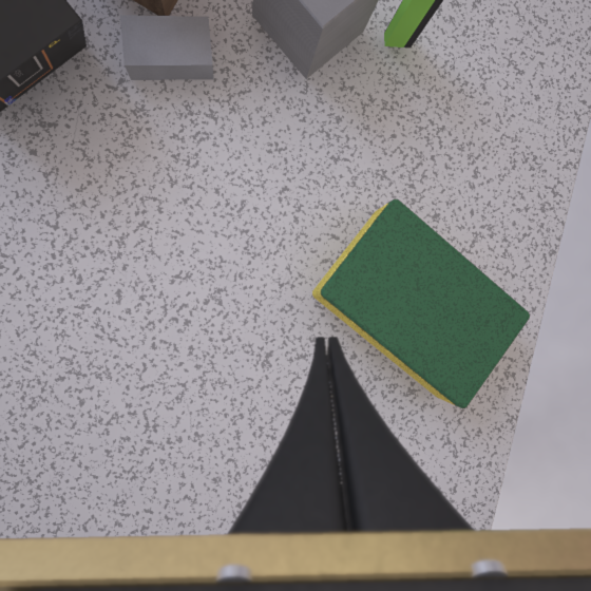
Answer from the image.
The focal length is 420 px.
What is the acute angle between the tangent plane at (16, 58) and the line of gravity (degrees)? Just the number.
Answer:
67
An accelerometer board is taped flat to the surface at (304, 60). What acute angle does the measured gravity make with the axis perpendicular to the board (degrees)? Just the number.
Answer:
90
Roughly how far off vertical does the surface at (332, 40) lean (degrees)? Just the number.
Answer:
0
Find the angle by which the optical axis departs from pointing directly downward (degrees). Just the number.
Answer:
9
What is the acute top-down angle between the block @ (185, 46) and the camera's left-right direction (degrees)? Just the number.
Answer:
5
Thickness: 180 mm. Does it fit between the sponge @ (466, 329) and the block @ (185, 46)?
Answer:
no
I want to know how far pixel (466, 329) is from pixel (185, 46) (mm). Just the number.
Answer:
197
